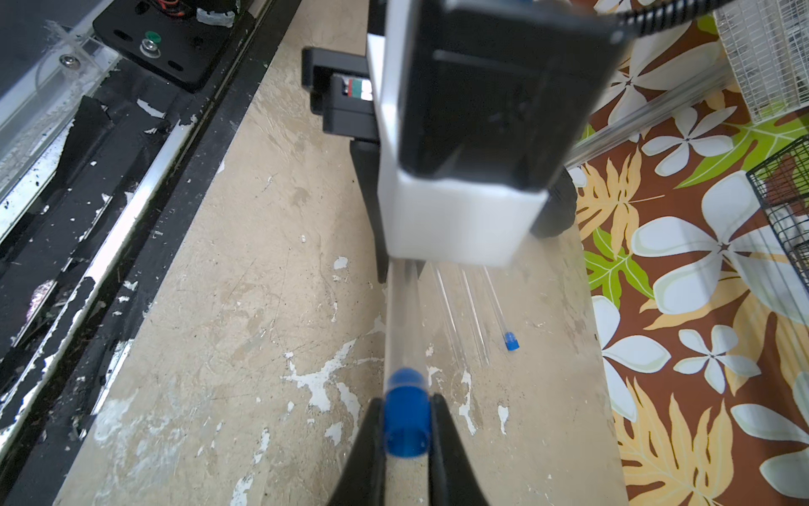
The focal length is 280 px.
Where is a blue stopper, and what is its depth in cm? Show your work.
Location: (408, 420)
Endpoints: (384, 413), (430, 413)
Span in pixels = 430 - 384 = 46 px
Physical span ~ 1.3 cm
Depth = focal length * physical span / span in pixels = 280 * 1.3 / 46 = 7.9 cm
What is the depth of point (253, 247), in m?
0.245
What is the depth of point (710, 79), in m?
0.557
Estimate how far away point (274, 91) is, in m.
0.304
